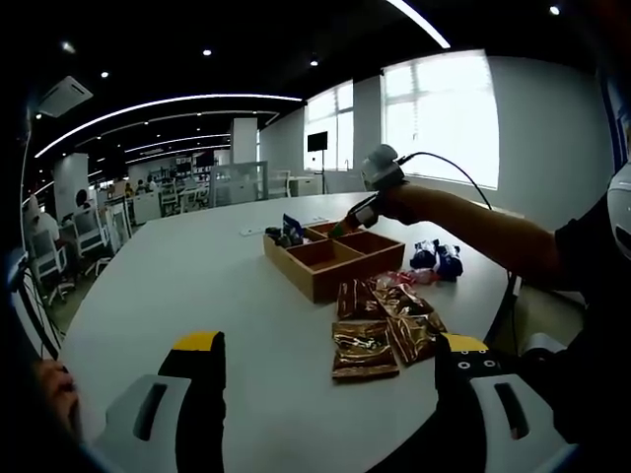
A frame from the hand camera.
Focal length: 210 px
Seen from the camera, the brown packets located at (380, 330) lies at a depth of 209 mm.
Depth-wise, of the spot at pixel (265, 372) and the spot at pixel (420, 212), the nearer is the spot at pixel (265, 372).
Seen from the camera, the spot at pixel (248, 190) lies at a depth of 1356 mm.
